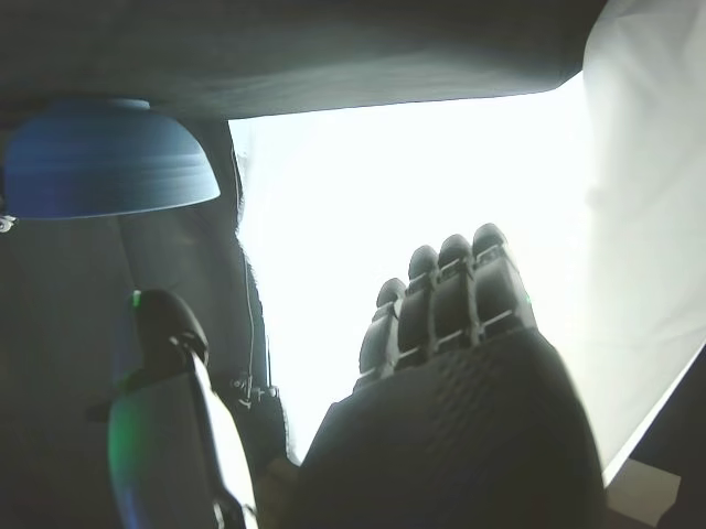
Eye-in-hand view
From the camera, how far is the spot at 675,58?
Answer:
I'd say 19.8 cm.
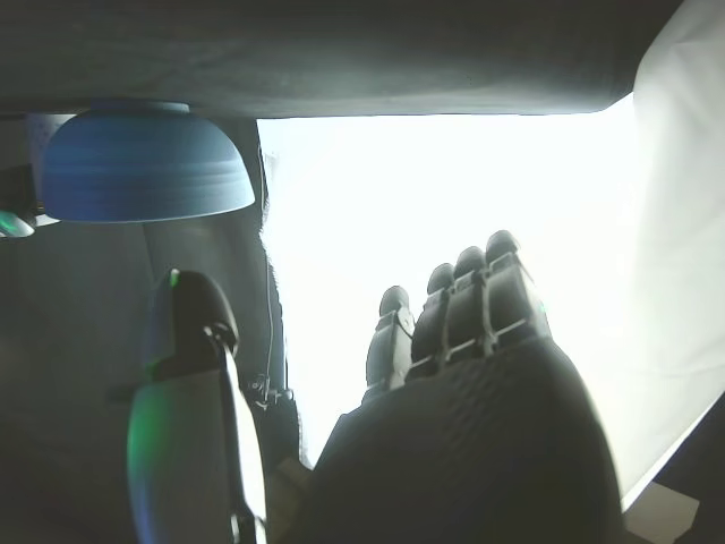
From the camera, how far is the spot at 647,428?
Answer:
I'd say 31.3 cm.
